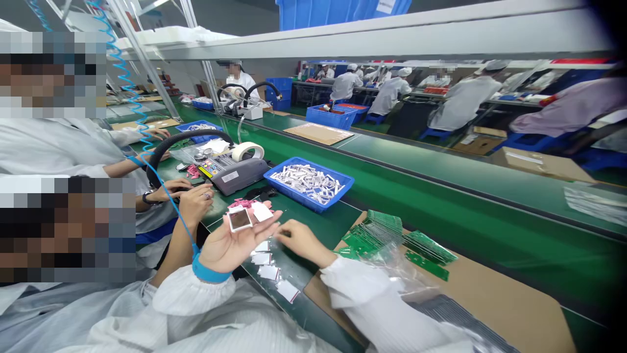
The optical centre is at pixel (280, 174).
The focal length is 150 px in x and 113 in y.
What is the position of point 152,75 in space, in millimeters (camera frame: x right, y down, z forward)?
(-747, -770, 894)

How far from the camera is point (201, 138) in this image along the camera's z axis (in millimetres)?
818

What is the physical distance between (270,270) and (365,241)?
0.240 metres

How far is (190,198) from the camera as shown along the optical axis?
372 millimetres

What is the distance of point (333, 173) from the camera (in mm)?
533

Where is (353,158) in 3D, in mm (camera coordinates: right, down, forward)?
(350, -97, 728)

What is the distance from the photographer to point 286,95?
3.812 m

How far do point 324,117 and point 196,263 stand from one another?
2.209 m

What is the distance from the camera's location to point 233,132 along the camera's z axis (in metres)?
1.571

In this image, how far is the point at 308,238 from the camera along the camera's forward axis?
302 mm

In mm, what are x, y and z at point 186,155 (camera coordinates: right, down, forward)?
(-433, -114, 709)

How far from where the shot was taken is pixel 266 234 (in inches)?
9.14

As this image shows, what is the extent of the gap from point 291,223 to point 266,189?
208 millimetres

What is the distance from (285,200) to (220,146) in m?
0.359

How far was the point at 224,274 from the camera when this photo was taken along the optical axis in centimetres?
21.5

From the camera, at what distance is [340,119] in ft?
6.079
